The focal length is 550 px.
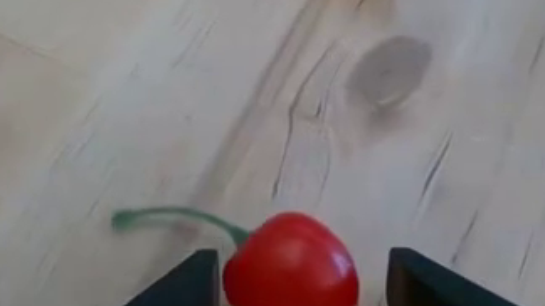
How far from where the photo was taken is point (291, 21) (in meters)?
0.148

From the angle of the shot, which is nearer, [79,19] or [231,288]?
[231,288]

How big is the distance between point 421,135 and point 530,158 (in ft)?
0.086

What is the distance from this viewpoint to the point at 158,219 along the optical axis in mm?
119

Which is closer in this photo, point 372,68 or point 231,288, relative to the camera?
point 231,288

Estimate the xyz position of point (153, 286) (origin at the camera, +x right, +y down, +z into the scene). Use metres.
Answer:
(-0.019, 0.021, 0.085)

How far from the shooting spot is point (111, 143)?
12.7 cm

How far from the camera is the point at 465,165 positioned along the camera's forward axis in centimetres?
13.0

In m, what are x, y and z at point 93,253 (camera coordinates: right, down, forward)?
(-0.038, 0.021, 0.114)

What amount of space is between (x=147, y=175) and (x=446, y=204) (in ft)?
0.223

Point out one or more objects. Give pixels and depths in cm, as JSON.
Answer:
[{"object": "cherry", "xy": [290, 274], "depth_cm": 9.8}]

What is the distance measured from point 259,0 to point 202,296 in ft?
0.301

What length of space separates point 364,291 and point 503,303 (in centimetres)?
3.7

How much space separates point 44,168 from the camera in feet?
0.402

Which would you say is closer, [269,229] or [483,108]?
[269,229]

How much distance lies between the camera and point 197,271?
0.300 feet

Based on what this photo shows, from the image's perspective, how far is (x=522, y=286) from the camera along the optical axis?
0.117m

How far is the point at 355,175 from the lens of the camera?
127mm
